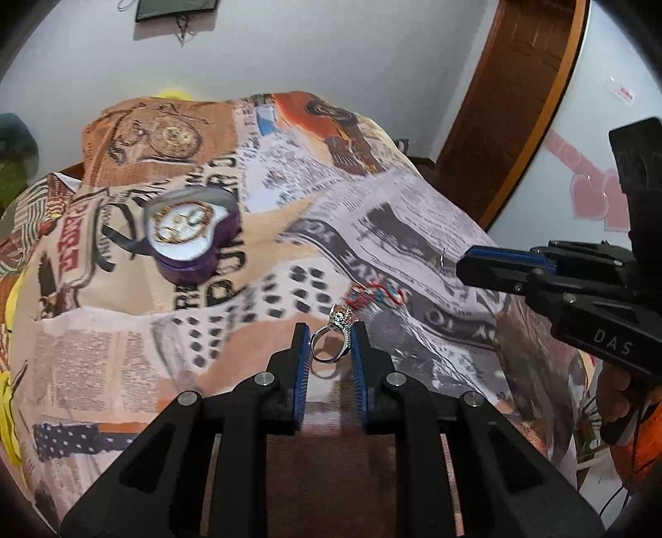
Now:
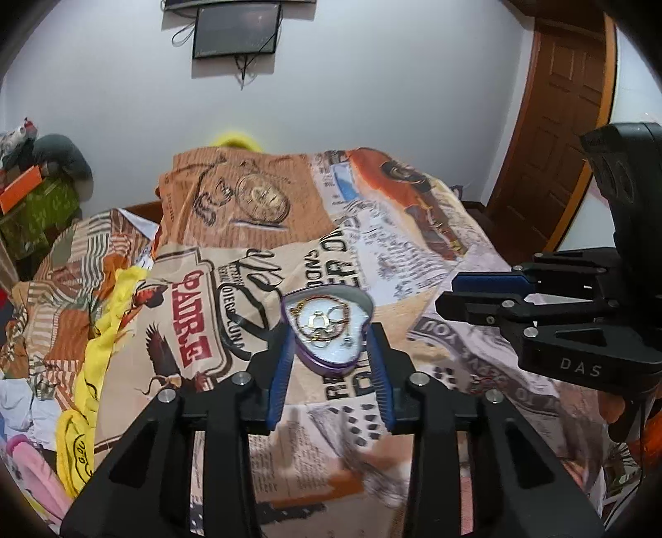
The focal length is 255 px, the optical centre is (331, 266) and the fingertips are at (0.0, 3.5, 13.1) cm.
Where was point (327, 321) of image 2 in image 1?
[186, 224]
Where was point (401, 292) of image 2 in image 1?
[284, 199]
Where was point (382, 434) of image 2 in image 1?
[220, 352]
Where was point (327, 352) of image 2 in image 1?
[176, 253]
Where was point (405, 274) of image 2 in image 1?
[294, 183]
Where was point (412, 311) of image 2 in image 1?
[289, 214]
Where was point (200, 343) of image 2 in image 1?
[71, 256]
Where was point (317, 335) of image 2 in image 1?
[172, 236]
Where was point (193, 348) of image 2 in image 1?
[66, 261]
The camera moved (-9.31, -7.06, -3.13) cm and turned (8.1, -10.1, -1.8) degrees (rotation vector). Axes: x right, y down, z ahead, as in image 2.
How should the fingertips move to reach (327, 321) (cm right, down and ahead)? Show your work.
Same point in image 1: (186, 224)
Lens distortion: too large to triangulate
Depth ≈ 26.4 cm
Right of the camera = (x − centre x) × depth / focal length = (327 − 331) × 26.4 / 255 = -0.4 cm
Down from the camera = (y − centre y) × depth / focal length = (321 − 266) × 26.4 / 255 = 5.7 cm
From the fingertips = (right, down, depth) − fingertips = (-0.4, 5.7, 26.4) − (0.0, 3.5, 13.1) = (-0.4, 2.2, 13.3) cm
Between the fingers? no
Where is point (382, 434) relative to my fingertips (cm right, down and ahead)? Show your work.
Same point in image 1: (220, 352)
Lens distortion: too large to triangulate
Depth ≈ 18.5 cm
Right of the camera ≈ 4.4 cm
Down from the camera ≈ 14.7 cm
From the fingertips = (right, down, depth) − fingertips = (4.4, 14.7, 18.5) − (0.0, 3.5, 13.1) = (4.4, 11.2, 5.4) cm
Between the fingers? no
